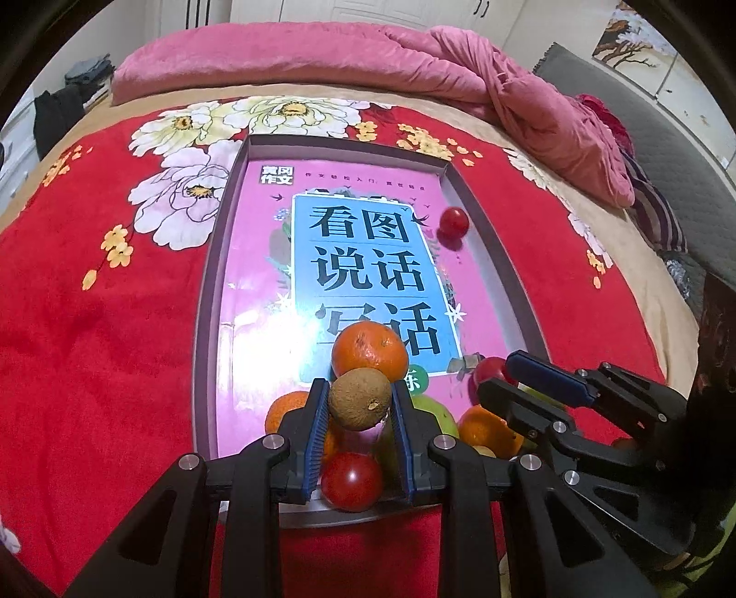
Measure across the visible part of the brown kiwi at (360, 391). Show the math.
Real size: about 2.6 cm
Edge pixels: (360, 368), (360, 431)
Apparent size = 431 - 368 = 63 px
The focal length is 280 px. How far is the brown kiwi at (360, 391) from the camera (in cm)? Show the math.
Depth = focal length * real size / apparent size = 280 * 2.6 / 63 = 11.6 cm
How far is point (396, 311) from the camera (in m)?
0.198
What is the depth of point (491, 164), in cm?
35.9
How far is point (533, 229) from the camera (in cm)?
30.7
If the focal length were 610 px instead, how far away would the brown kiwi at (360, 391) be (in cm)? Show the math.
Depth = focal length * real size / apparent size = 610 * 2.6 / 63 = 25.2 cm
